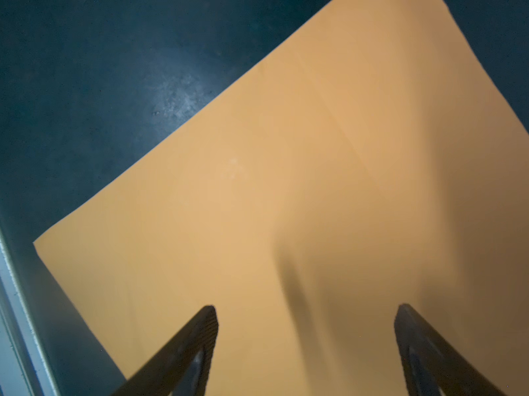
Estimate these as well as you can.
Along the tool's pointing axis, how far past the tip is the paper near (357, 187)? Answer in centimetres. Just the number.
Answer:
6.3
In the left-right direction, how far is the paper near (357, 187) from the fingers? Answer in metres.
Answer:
right by 0.036
